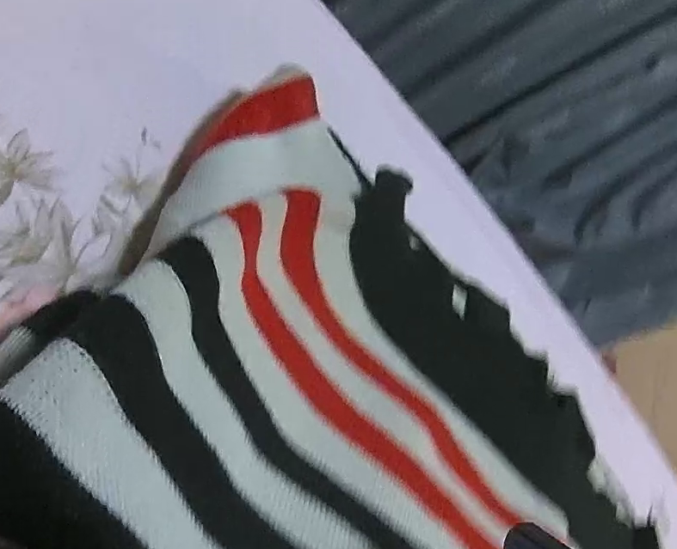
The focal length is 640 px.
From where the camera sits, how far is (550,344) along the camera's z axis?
0.446m

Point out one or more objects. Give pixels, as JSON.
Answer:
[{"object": "garment", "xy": [257, 402]}]

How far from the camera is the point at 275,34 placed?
33.8cm

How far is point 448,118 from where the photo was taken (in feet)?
4.800

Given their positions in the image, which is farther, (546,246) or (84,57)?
(546,246)

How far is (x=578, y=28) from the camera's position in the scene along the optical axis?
1314 millimetres

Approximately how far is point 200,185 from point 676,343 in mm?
1767

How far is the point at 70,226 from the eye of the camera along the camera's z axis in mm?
148

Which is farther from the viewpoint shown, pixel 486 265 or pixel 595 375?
pixel 595 375

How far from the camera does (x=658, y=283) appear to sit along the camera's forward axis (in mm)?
1462

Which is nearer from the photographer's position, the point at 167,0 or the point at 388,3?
the point at 167,0

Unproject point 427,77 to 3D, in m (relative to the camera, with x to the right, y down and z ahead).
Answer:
(0.203, -0.457, 1.427)

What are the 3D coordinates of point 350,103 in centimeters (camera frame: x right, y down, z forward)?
(0.7, -10.1, 36.9)

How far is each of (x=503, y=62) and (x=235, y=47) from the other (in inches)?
48.60

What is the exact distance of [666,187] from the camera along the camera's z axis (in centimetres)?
132.5

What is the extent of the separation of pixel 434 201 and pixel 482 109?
113.3 centimetres

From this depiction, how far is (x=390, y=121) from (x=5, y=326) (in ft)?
1.084

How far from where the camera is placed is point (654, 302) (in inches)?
57.26
